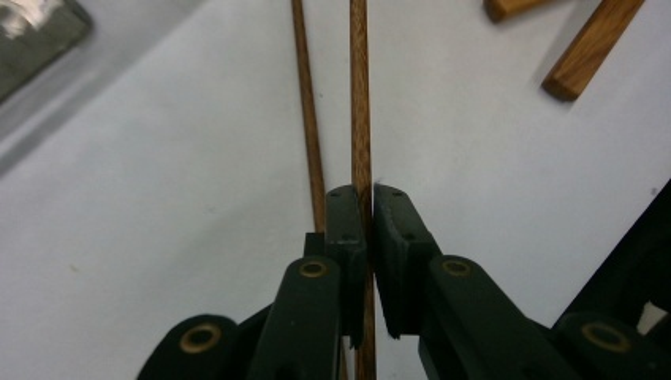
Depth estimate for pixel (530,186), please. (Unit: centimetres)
It's about 15.2 centimetres away.
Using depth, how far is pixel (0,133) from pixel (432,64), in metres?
Best guess: 0.197 metres.
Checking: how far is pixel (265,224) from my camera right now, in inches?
It's 5.8 inches away.
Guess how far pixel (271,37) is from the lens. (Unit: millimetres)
It's roughly 163 millimetres from the lens.
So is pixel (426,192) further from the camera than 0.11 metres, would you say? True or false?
True
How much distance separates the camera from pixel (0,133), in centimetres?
I'd estimate 15.1 centimetres.
